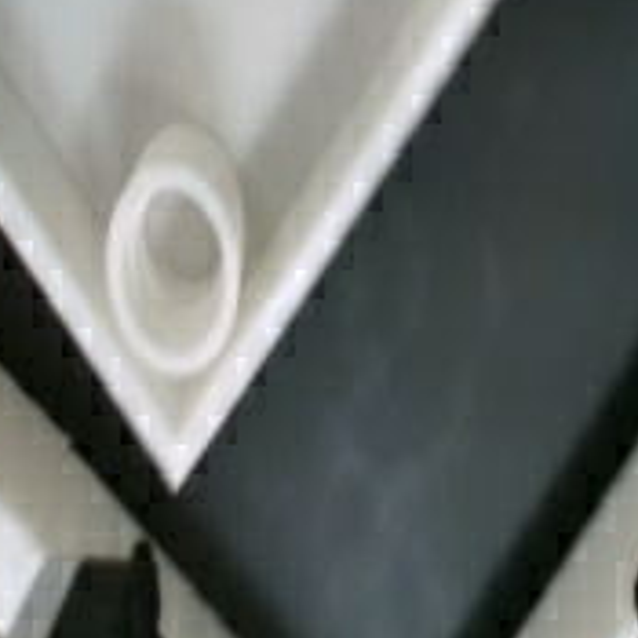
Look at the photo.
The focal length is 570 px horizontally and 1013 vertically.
What depth does the camera see the point at x=278, y=184 at? (Unit: mm) Roughly 175 millimetres.
Estimate the distance between the camera and the point at x=432, y=428. (Unit: mm) Roughly 199 millimetres.
Estimate the distance between the camera and the point at x=176, y=246. (Unit: mm) Roughly 177 millimetres.
Along the viewing direction, how far away is the point at x=16, y=406? (Unit: mm) Roughly 185 millimetres.
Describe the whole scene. A pale object with raised edges comes to a point over a dark grey surface, and a hollow, round white piece sits inside its corner. Lighter areas lie beyond the dark surface at the lower left and lower right, with a black object at the bottom left. The image is blurry and blocky.
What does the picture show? A blurry close-up shows the corner of a white, raised-edge tray-like object with a ring-shaped piece inside it, next to a dark surface.
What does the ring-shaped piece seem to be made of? Possibly white plastic
